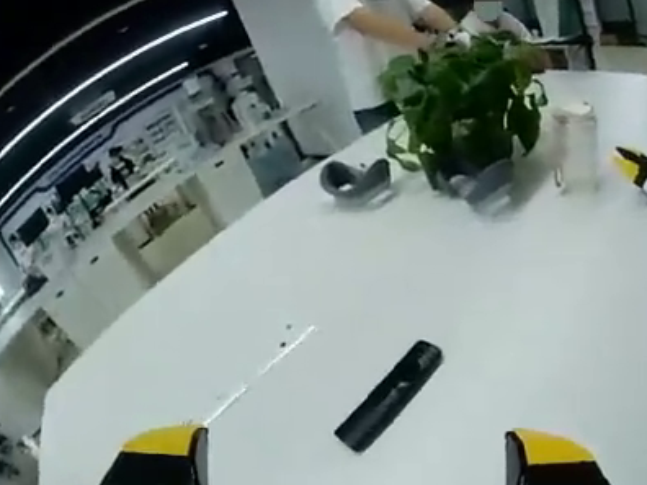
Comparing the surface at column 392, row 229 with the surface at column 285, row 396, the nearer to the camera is the surface at column 285, row 396.
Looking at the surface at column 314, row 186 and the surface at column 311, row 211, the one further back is the surface at column 314, row 186.
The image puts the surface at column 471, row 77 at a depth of 51.1 cm.
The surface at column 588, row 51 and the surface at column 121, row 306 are 315.7 cm apart.
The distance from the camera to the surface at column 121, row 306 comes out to 209.3 cm.
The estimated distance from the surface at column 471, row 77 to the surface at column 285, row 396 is 58.2 cm.
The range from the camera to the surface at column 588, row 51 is 109.8 cm.
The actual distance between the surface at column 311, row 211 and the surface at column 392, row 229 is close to 27.6 cm.
